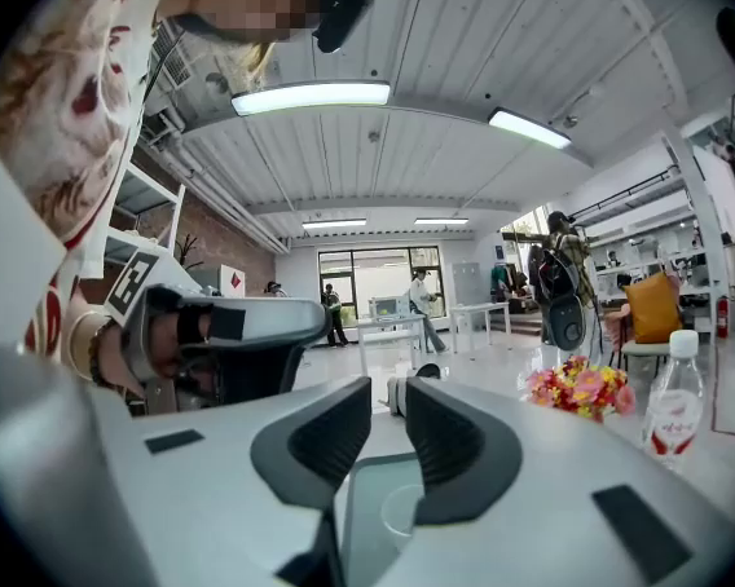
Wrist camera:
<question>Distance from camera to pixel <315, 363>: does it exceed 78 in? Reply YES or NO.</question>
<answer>YES</answer>
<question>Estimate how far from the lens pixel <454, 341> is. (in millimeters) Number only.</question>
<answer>3046</answer>
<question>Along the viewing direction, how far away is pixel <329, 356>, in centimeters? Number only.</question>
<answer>397</answer>
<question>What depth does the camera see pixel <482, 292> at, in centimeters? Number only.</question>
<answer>493</answer>
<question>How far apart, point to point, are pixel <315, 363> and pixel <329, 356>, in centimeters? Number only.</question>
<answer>55</answer>
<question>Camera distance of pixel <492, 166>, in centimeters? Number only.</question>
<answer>236</answer>
